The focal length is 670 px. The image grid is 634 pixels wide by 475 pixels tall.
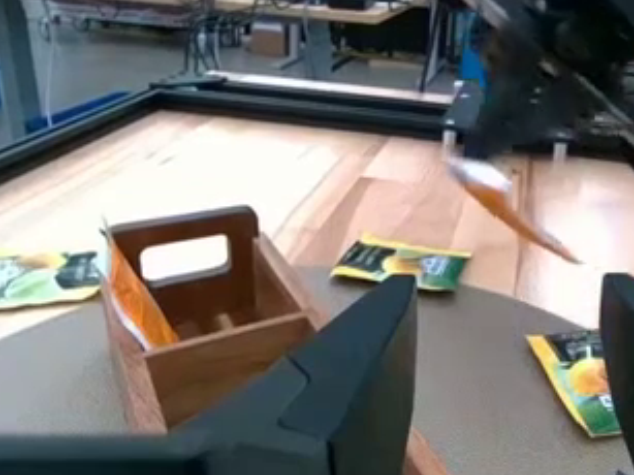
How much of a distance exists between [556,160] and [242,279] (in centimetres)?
37.4

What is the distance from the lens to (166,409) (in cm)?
27.7

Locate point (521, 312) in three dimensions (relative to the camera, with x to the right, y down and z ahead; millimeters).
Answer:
(116, 43, 370)

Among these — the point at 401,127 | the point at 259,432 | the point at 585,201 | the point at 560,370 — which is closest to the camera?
the point at 259,432

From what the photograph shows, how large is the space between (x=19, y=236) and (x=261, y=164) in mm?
194

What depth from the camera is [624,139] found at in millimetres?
353

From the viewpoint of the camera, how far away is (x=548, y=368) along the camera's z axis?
1.045 ft

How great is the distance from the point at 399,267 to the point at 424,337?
0.227 ft

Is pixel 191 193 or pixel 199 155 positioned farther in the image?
pixel 199 155

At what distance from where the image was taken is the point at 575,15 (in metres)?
0.313

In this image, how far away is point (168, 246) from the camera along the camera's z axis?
34.4 centimetres

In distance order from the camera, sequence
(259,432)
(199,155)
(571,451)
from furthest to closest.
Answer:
(199,155) → (571,451) → (259,432)

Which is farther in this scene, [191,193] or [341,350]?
[191,193]

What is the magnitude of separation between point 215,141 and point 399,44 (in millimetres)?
3105

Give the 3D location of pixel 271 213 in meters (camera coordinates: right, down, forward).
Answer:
(-0.030, -0.018, 0.498)

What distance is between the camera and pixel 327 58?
7.412 feet

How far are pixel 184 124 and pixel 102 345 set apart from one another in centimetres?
36.5

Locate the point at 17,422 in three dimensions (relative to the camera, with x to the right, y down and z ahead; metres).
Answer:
(-0.121, 0.076, 0.313)

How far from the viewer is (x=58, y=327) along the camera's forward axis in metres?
0.374

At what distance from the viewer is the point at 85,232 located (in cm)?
47.5

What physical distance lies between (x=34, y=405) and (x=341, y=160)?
13.57 inches

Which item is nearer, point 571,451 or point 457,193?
point 571,451

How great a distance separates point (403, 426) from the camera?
0.309 feet
